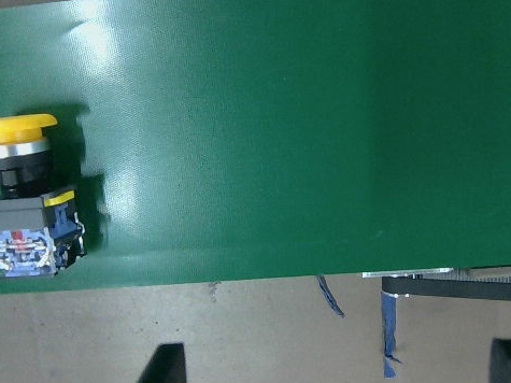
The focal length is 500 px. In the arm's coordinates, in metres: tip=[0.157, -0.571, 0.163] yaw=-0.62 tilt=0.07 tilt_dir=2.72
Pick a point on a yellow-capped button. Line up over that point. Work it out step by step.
Yellow-capped button: at (24, 128)
Where the gripper would land: (335, 259)
Offset right in the image: about -0.150 m
Offset up in the image: about 0.071 m
Image right, in the arm's axes = (cos(yaw), sin(yaw)) = (cos(-0.62), sin(-0.62)) = (0.814, -0.581)
Image up, in the arm's axes = (-sin(yaw), cos(yaw)) = (0.581, 0.814)
Move = offset right * image right + offset up * image up = -0.150 * (0.814, -0.581) + 0.071 * (0.581, 0.814) = (-0.081, 0.145) m
Target = tip + move = (0.157, -0.571) + (-0.081, 0.145) = (0.076, -0.426) m
Length of the move = sqrt((-0.081)^2 + 0.145^2) = 0.166 m
Lined up before the move (within 0.02 m)? 0.166 >= 0.02, so no
